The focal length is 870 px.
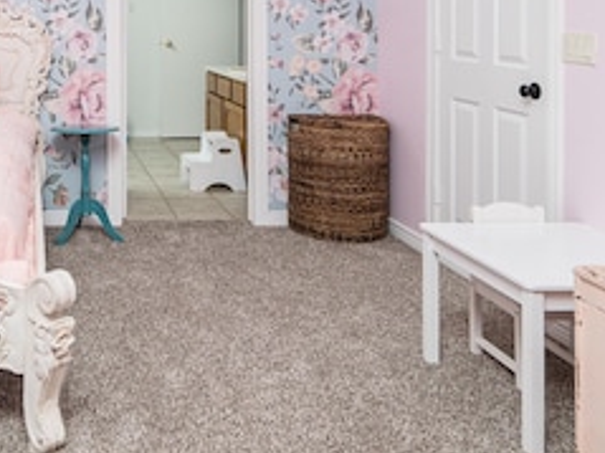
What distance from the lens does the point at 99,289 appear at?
3.55m

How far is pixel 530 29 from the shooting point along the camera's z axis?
3401 mm

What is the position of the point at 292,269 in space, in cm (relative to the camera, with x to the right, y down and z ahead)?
(-6, 18, 400)

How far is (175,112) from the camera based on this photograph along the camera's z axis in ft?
27.3

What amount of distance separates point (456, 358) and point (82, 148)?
90.5 inches

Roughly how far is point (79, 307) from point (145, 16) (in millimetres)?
5273

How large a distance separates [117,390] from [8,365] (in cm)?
48

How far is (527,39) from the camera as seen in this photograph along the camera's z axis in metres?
3.42

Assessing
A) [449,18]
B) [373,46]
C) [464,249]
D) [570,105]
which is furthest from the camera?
[373,46]

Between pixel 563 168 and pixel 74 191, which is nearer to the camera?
pixel 563 168

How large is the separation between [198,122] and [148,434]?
627 cm

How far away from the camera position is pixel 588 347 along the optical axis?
217 cm

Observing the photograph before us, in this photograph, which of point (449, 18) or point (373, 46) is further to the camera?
point (373, 46)

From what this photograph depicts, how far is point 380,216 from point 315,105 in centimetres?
72

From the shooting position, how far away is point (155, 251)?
166 inches

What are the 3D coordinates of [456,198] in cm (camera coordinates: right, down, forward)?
(66, -14, 408)

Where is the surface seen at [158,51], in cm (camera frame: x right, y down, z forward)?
(-138, -167, 814)

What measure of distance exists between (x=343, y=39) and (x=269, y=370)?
2469 mm

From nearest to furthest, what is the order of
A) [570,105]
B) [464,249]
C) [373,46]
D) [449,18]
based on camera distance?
[464,249]
[570,105]
[449,18]
[373,46]

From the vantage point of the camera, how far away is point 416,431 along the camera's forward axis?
246cm

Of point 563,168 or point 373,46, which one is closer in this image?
point 563,168

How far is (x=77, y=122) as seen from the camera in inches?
179

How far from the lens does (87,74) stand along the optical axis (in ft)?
14.8
